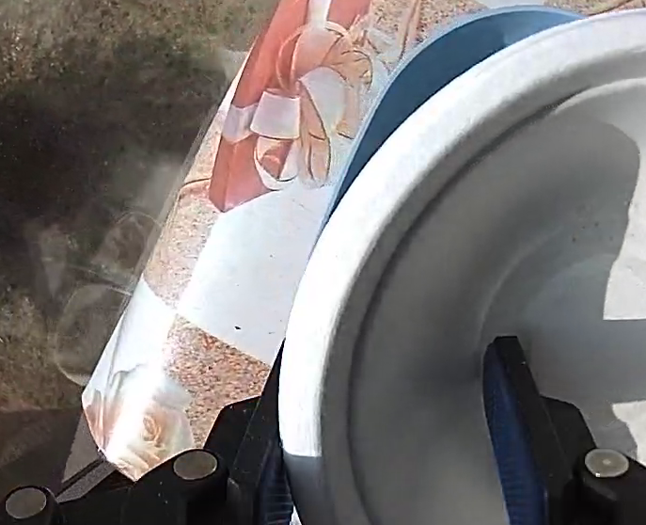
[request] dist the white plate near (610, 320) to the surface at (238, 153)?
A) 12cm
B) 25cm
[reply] A
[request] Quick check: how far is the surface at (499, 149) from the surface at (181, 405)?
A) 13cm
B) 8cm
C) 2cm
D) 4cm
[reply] A
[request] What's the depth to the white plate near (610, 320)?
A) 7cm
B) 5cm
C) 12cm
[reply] C
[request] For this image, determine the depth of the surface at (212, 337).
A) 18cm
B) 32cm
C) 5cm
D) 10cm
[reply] A
